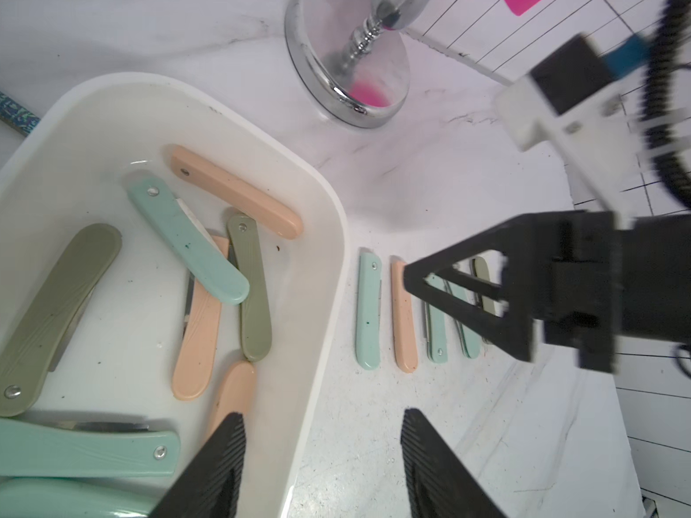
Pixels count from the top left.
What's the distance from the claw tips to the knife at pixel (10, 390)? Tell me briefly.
5.9 inches, roughly.
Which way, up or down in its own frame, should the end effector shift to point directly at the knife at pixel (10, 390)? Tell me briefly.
It's down.
